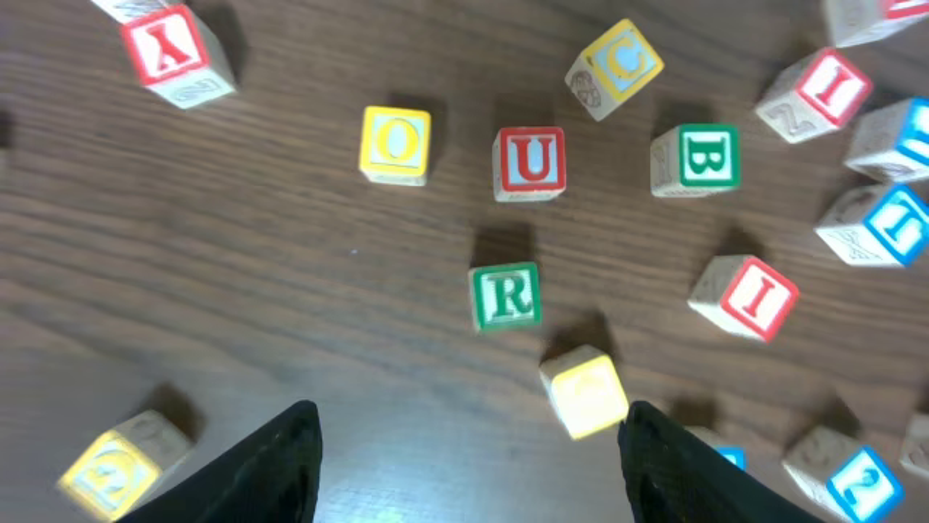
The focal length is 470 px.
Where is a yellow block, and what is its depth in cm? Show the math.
Position in the image: (624, 60)
Edge pixels: (602, 35), (643, 86)
Size in the image = √((643 − 602)² + (86 − 35)²) = 65 px
Actual size ≈ 3.0 cm
Distance from the camera = focal length × actual size ÷ size in the image = 470 × 3.0 ÷ 65 = 21.7 cm
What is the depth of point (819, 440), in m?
0.245
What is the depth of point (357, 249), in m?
0.241
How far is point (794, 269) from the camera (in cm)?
25.5
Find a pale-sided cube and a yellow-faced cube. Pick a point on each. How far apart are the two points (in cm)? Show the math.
Pale-sided cube: pixel (810, 102), depth ≈ 22.5 cm
Yellow-faced cube: pixel (398, 128), depth ≈ 21.2 cm
Gap in the image plane ≈ 19.7 cm
Depth gap = 22.5 − 21.2 = 1.3 cm
Total distance = √(gap in the image plane² + depth gap²) = √(19.7² + 1.3²) = 19.7 cm
